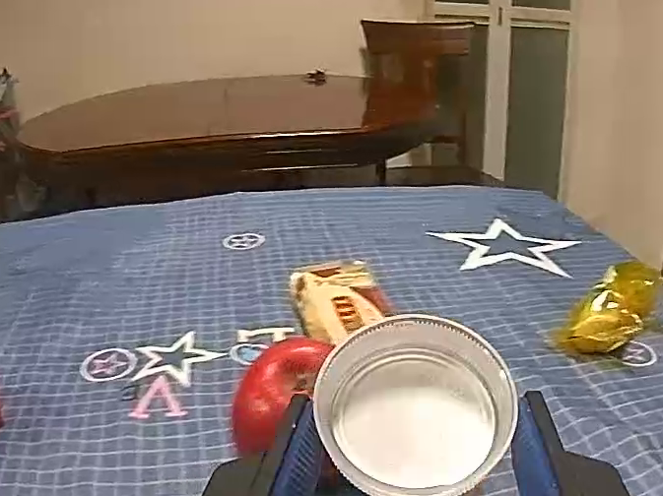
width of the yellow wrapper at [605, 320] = 46mm
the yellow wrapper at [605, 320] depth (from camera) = 404mm
